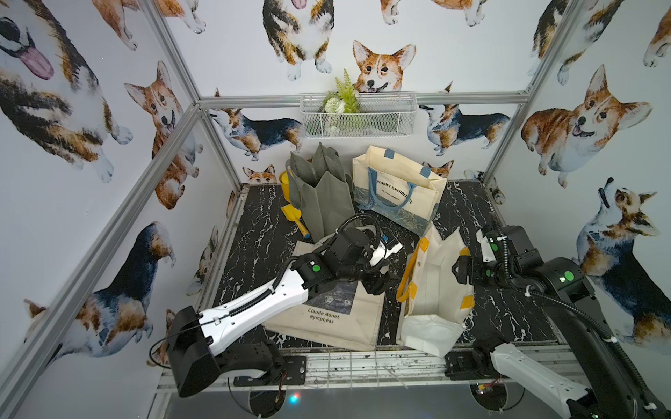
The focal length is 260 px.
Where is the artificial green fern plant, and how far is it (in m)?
(344, 100), 0.834 m
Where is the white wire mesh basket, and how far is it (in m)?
(380, 114), 0.860 m
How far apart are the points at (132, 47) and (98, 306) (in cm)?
63.8
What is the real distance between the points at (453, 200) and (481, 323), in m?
0.53
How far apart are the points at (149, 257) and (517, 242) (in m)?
0.89
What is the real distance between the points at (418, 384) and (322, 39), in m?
1.06
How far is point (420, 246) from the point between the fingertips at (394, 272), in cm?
12.5
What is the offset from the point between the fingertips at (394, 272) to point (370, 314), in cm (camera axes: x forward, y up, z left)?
13.3, -16.8, 5.3
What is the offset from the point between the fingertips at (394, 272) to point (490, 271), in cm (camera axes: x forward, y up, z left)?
-13.3, 3.6, -18.8
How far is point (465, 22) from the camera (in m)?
0.79
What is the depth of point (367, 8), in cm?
75.6
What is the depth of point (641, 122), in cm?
61.6
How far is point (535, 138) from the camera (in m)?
0.95
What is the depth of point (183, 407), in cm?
71.1
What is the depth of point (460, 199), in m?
1.18
